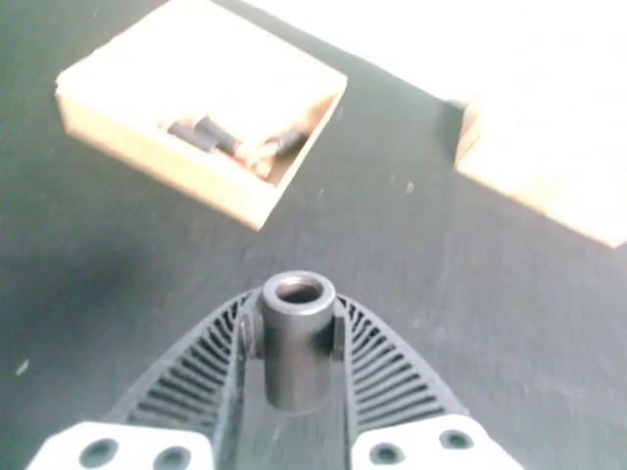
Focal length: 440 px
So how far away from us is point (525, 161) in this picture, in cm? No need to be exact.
I'd say 44 cm.
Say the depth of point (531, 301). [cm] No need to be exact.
Approximately 39 cm.
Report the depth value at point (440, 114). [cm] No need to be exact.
That's 51 cm.
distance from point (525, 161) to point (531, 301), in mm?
That's roughly 142 mm.
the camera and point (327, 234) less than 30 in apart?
Yes.
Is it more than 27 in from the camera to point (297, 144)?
No.
